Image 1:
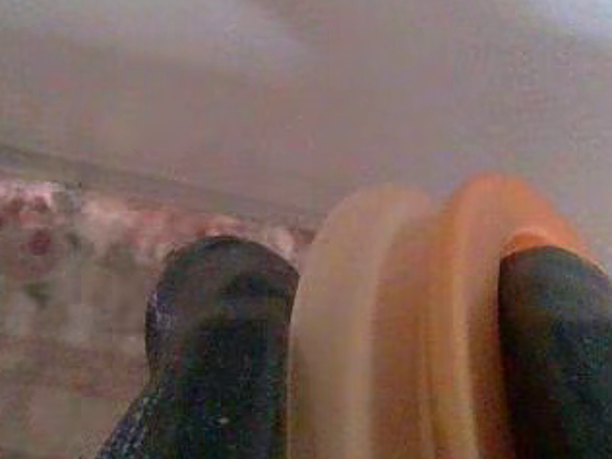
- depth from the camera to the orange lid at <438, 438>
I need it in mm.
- 65 mm from the camera.
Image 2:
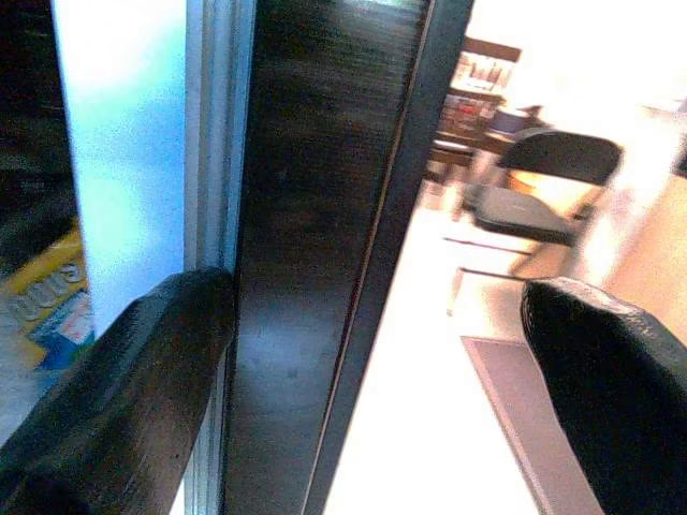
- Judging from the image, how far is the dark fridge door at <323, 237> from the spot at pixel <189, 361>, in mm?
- approx 36 mm
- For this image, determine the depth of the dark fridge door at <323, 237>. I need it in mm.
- I'd estimate 91 mm.
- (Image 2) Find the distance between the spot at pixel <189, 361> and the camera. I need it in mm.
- 75 mm, roughly.
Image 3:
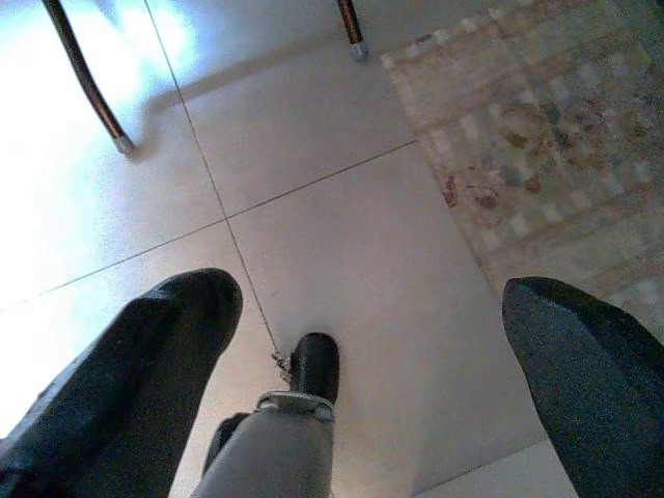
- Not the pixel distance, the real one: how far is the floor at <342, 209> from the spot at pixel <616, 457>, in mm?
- roughly 592 mm
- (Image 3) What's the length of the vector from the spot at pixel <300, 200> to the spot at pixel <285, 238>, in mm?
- Around 63 mm, point to point.
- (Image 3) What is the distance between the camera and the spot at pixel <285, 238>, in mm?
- 646 mm.
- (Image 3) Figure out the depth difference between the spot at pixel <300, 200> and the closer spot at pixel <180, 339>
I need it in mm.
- The spot at pixel <300, 200> is farther by 581 mm.
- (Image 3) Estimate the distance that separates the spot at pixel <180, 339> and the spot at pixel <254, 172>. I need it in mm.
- That's roughly 611 mm.
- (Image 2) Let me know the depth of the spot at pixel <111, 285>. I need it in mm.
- The depth is 98 mm.
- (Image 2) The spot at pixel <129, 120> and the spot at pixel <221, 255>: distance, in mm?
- My estimate is 33 mm.
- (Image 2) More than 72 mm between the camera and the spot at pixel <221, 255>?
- yes
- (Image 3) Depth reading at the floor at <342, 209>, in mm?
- Depth: 650 mm.
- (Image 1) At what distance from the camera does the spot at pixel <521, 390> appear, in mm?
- 66 mm or so.
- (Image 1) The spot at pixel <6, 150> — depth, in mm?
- Close to 664 mm.
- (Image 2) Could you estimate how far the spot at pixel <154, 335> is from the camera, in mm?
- 65 mm from the camera.
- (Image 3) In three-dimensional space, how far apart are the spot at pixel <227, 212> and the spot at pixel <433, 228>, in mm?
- roughly 322 mm
